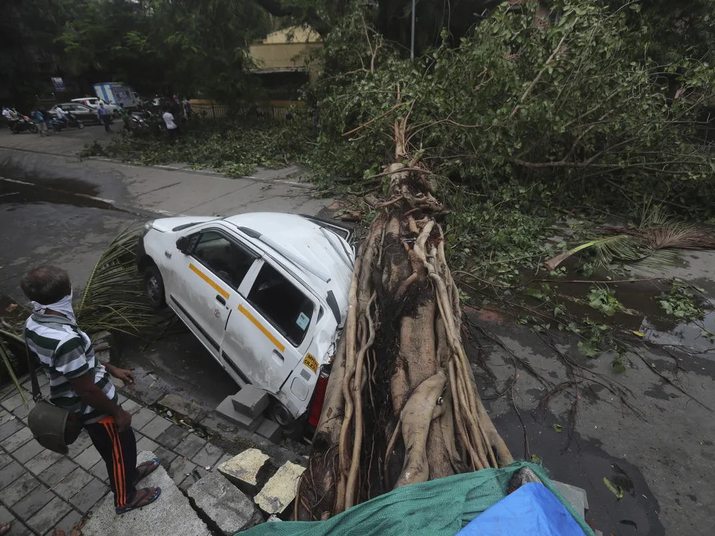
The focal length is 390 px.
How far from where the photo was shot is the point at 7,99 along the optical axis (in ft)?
92.2

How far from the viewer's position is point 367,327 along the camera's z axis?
9.95ft

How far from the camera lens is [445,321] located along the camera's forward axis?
2853mm

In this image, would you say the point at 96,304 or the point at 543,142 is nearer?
the point at 96,304

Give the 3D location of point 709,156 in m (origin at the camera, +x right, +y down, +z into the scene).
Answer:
(6.22, -1.97, 6.60)

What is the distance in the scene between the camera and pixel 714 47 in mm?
11289

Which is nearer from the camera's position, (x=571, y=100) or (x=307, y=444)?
(x=307, y=444)

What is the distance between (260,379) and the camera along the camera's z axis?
3.38m

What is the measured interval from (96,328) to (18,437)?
50.6 inches

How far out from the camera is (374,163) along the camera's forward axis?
8.59 meters

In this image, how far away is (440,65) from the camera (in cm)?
817

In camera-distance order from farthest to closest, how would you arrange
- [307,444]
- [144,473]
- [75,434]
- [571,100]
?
[571,100] > [307,444] > [144,473] > [75,434]

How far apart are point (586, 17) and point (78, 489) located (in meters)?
9.01

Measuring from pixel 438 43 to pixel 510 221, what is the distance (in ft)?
35.0

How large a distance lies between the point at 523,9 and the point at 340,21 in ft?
18.0

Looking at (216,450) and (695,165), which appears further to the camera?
(695,165)

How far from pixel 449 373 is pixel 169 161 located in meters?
13.5

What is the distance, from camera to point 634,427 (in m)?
3.29

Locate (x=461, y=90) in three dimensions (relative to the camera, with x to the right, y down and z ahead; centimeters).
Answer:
(206, -352, 756)

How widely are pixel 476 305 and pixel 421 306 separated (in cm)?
207

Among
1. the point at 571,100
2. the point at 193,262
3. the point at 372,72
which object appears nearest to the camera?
the point at 193,262

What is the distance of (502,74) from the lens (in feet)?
22.5

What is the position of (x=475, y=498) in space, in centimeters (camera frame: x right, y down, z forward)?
(49, 96, 159)
